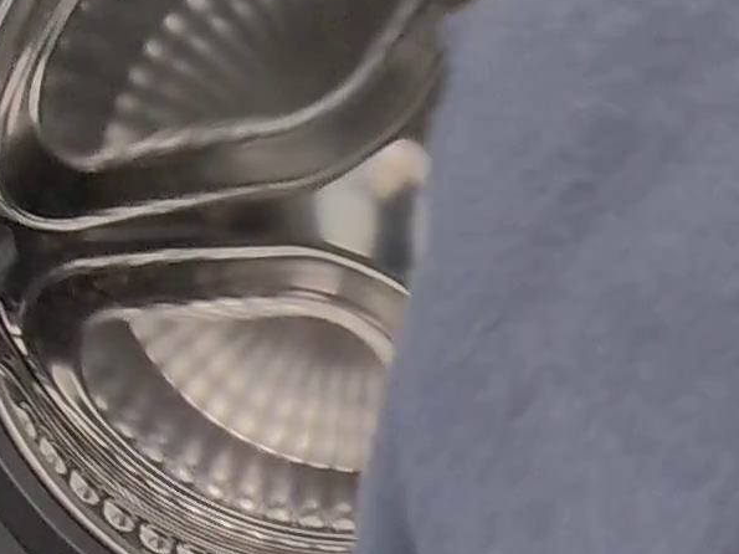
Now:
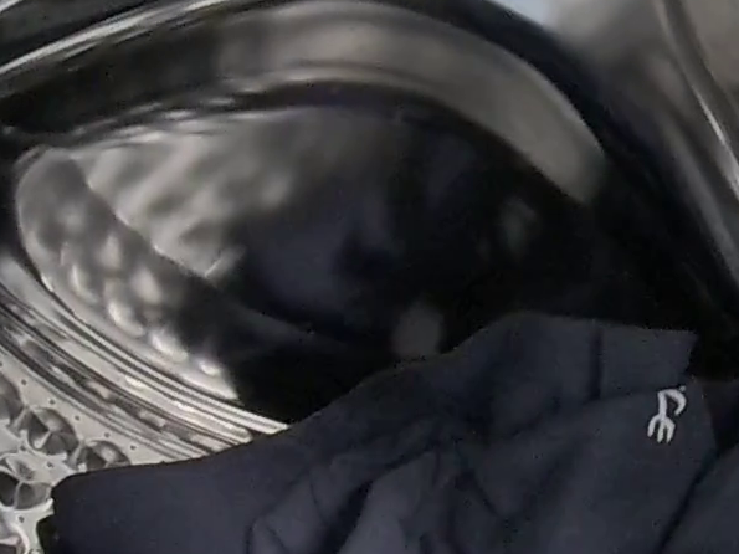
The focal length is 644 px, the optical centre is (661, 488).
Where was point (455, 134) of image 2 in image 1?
[362, 338]
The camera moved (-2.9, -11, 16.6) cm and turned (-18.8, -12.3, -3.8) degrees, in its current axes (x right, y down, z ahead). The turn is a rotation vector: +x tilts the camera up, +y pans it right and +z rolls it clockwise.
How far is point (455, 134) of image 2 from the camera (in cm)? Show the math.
In image 1: (362, 338)
Lens distortion: too large to triangulate
Depth by eye ≈ 19.9 cm
